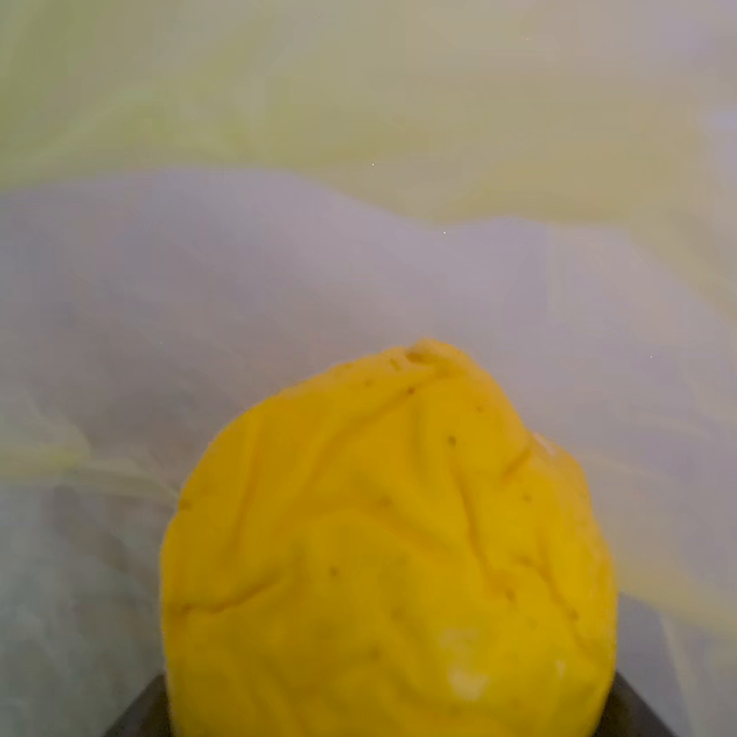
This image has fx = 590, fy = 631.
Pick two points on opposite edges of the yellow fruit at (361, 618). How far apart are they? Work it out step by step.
Physical span ≈ 6.3 cm
Edges: (167, 679), (604, 544)
Apparent span = √((604 - 167)² + (679 - 544)²) = 457 px
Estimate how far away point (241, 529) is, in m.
0.079
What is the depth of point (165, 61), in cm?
18.2
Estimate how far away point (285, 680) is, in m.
0.072
